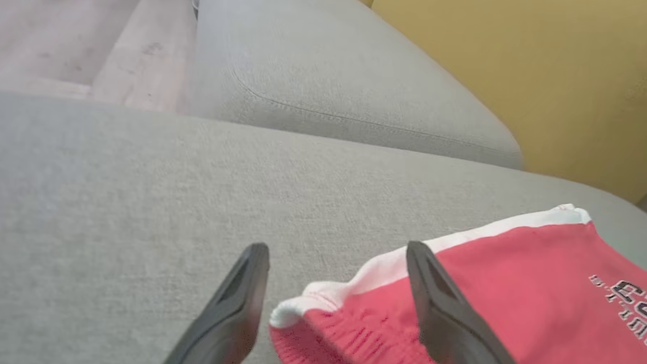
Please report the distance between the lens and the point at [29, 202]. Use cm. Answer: ~16.1 centimeters
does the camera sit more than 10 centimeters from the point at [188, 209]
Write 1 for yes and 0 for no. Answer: 1
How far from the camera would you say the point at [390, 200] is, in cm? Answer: ~25.6 centimeters
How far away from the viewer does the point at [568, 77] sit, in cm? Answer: ~65.1 centimeters
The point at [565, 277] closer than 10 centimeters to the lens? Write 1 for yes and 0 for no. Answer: 0
